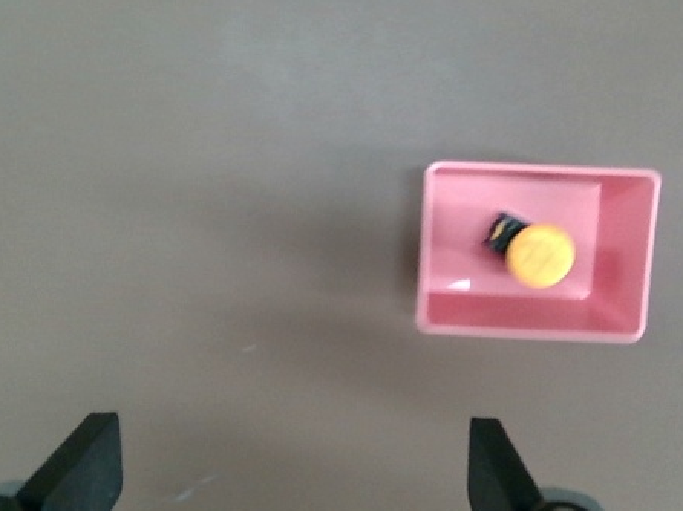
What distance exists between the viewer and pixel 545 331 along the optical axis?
0.392 m

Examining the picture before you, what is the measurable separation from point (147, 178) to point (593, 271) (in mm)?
338

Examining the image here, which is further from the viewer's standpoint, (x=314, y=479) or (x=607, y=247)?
(x=314, y=479)

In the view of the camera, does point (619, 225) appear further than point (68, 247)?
No

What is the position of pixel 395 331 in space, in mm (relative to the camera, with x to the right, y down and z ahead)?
(41, 57, 456)

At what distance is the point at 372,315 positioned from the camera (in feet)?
1.491

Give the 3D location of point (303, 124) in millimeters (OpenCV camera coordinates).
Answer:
(-28, -96, 430)

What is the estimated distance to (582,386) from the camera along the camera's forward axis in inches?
18.12

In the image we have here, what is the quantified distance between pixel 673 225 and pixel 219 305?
1.128 ft

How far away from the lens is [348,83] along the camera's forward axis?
423mm

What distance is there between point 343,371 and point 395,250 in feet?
0.336

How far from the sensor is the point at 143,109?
43.1cm

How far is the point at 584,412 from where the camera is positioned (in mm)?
464

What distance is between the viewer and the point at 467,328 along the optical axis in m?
0.390

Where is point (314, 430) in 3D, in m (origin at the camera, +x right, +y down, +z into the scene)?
(-0.021, 0.137, 0.472)

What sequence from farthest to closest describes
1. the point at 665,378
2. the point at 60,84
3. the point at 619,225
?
the point at 665,378
the point at 60,84
the point at 619,225

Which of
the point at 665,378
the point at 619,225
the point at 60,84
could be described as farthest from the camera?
the point at 665,378

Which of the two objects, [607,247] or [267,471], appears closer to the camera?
[607,247]

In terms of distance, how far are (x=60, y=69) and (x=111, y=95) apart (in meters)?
0.042

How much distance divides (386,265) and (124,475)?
0.886 feet

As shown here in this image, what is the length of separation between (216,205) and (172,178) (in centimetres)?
3.9

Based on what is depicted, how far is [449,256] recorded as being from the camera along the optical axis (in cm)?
44.2

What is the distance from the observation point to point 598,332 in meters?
0.388
